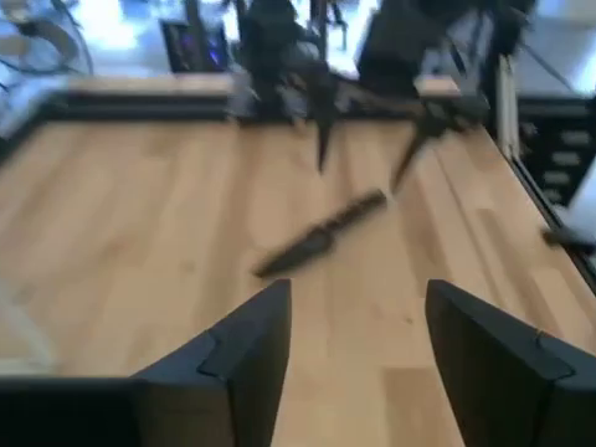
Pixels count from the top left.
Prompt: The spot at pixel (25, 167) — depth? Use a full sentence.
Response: Measured from the camera, the spot at pixel (25, 167) is 605 millimeters away.

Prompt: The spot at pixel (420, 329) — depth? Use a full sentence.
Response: Measured from the camera, the spot at pixel (420, 329) is 373 millimeters away.

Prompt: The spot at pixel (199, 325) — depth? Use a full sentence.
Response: Measured from the camera, the spot at pixel (199, 325) is 388 millimeters away.

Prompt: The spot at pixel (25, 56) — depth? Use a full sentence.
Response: Measured from the camera, the spot at pixel (25, 56) is 3076 millimeters away.

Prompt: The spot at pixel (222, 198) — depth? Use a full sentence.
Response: Measured from the camera, the spot at pixel (222, 198) is 535 millimeters away.

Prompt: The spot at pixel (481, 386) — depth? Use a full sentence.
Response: Measured from the camera, the spot at pixel (481, 386) is 74 millimeters away.

